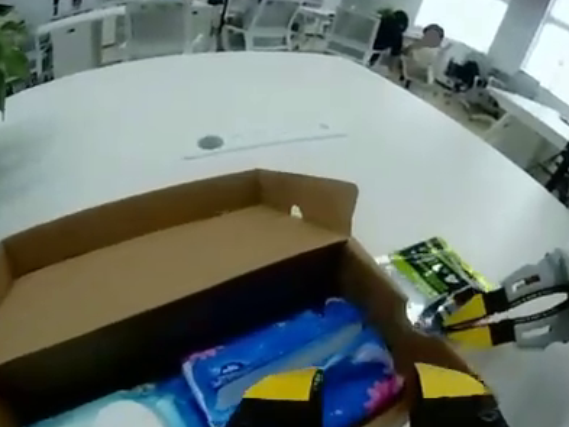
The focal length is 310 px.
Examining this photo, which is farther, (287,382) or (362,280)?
(362,280)

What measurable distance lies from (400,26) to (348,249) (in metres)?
3.406

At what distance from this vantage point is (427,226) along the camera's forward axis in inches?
14.73

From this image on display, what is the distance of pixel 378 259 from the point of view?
0.315m

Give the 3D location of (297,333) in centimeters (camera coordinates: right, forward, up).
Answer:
(0.6, 19.7, -8.0)

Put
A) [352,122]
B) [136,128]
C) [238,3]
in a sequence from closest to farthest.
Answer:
[136,128]
[352,122]
[238,3]

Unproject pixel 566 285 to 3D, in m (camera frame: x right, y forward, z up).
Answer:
(0.221, 0.163, -0.056)

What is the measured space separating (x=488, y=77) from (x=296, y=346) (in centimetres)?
476.0

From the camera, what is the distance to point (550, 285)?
6.86 inches

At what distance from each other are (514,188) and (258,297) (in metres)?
0.606

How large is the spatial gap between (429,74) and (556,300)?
3.257m

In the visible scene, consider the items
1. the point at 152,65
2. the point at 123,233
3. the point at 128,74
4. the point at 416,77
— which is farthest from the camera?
the point at 416,77

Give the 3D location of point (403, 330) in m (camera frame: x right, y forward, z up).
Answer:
(0.074, 0.177, -0.076)

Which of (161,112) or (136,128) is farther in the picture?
(161,112)

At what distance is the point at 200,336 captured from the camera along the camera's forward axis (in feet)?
0.601

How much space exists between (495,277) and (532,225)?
8.49 inches

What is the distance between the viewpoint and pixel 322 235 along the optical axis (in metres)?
0.221

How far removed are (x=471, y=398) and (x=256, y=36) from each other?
9.353 feet

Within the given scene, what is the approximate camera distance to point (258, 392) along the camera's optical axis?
93mm

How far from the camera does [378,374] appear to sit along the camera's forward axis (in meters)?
0.184

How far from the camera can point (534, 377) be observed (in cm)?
20.9

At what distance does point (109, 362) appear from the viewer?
150mm

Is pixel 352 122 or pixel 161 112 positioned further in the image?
pixel 352 122
